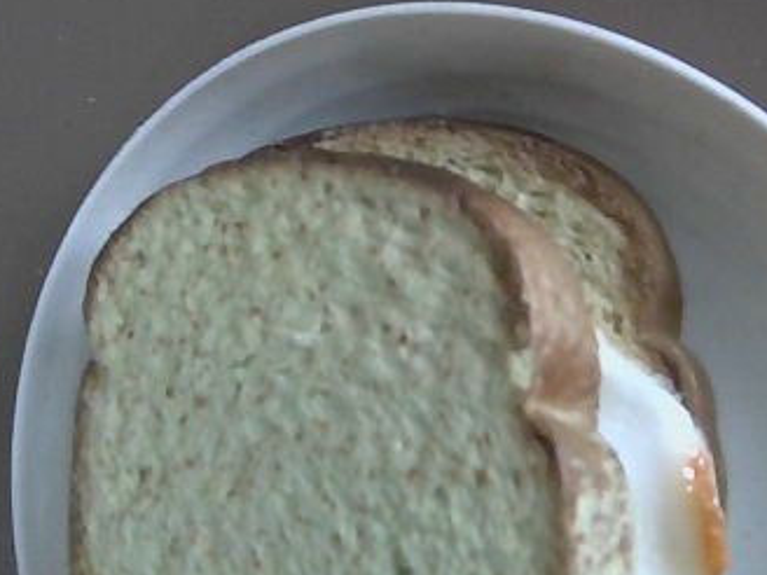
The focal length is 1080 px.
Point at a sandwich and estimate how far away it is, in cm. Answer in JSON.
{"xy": [396, 463], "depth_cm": 14.5}
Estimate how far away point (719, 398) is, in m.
0.191
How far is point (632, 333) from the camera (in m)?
0.180
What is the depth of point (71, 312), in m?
0.241
